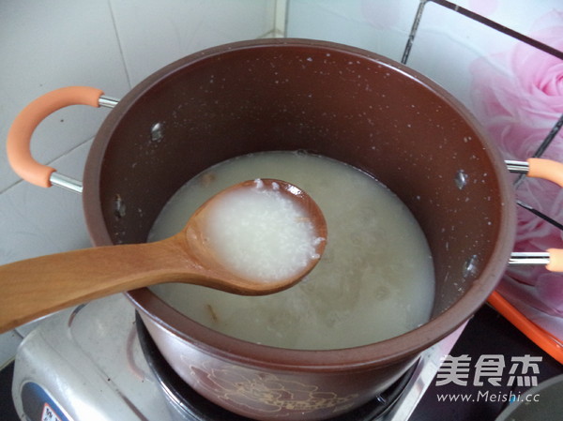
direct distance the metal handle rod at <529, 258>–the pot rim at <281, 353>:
17.3 cm.
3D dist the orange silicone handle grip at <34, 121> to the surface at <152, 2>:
14.3 cm.
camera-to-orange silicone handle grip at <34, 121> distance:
47.0 cm.
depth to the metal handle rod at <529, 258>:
44.4 cm.
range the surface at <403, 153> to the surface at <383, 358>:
22.1 cm.
